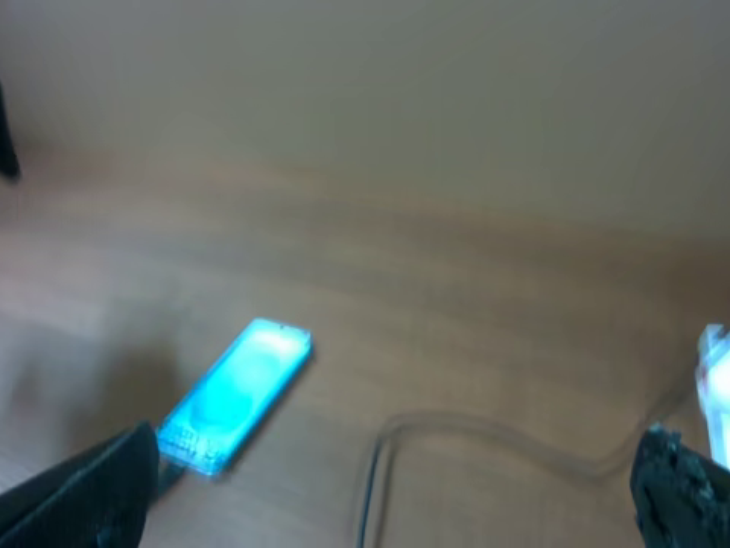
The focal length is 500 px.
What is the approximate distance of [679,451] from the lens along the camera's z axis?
3.09 inches

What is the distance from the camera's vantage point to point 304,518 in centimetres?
34.0

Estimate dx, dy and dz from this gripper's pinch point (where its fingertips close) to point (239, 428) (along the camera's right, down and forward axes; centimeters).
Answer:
(-10.4, 8.7, 30.1)

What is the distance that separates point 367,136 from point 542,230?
26.8 centimetres

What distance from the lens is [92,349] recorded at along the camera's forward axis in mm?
484

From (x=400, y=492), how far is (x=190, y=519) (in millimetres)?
145

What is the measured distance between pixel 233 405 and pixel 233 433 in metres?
0.028

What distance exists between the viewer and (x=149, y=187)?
2.477 feet

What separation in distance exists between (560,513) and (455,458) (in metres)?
0.081

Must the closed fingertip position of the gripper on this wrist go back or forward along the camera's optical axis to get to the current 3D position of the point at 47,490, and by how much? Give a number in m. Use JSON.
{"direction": "back", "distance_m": 0.025}

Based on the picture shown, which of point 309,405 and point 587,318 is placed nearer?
point 309,405

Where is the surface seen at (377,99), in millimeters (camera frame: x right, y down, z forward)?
(18, -228, 645)

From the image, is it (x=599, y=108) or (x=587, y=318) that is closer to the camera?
(x=587, y=318)

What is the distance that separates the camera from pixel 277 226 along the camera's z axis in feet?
2.149

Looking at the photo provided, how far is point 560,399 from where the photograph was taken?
0.407 metres

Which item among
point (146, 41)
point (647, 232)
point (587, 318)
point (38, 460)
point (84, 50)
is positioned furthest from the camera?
point (84, 50)

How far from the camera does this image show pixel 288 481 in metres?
0.361

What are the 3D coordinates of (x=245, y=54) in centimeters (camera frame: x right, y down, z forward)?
(-16.2, -30.0, 68.1)

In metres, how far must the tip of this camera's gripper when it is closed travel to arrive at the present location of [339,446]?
0.306

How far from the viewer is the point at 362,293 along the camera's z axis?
0.535 meters

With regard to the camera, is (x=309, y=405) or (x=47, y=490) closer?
(x=47, y=490)

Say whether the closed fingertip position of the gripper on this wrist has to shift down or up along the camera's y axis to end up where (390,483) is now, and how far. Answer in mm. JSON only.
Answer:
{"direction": "down", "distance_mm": 117}

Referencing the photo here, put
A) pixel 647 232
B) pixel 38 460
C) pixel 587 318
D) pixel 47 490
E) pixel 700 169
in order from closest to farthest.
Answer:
1. pixel 47 490
2. pixel 38 460
3. pixel 587 318
4. pixel 700 169
5. pixel 647 232

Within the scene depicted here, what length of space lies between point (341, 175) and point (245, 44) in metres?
0.216

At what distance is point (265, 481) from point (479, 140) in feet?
1.533

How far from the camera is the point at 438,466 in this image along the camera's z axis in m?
0.364

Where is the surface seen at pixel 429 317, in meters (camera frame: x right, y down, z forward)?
(0.066, 0.044, 0.498)
